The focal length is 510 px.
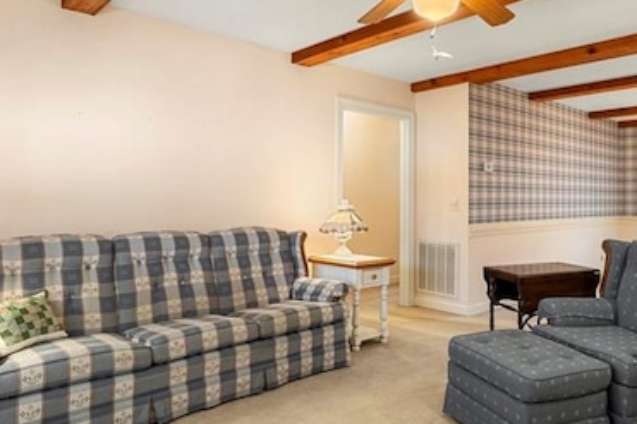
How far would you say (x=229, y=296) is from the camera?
3670 mm

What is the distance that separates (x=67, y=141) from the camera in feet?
11.7

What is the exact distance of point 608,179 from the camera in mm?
7505

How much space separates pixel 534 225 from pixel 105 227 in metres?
4.65

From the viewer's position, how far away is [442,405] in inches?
116

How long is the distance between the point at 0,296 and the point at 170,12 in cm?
209

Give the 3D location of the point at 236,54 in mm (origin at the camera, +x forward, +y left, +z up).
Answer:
(4273, 652, 1303)

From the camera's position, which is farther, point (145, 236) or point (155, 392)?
point (145, 236)

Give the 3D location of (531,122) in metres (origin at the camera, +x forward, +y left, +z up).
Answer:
(5.95, -2.63, 1.10)

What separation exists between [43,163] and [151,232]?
773mm

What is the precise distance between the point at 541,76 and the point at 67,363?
4.79m

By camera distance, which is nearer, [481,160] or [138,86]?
[138,86]

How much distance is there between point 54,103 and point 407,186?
11.3 ft

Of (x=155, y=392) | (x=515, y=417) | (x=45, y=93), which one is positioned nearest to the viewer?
(x=515, y=417)

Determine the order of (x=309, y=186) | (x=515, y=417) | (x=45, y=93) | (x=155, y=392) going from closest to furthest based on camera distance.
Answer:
(x=515, y=417)
(x=155, y=392)
(x=45, y=93)
(x=309, y=186)

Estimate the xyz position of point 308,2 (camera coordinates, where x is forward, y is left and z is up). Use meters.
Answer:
(3.33, 0.05, 1.38)

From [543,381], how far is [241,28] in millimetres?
3222

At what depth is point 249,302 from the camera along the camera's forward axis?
373 cm

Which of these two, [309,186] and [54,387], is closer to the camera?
[54,387]

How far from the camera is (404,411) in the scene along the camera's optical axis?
2.90m

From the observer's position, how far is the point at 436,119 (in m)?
5.43

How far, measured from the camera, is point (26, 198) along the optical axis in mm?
3457

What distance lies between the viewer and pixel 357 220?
14.6 ft
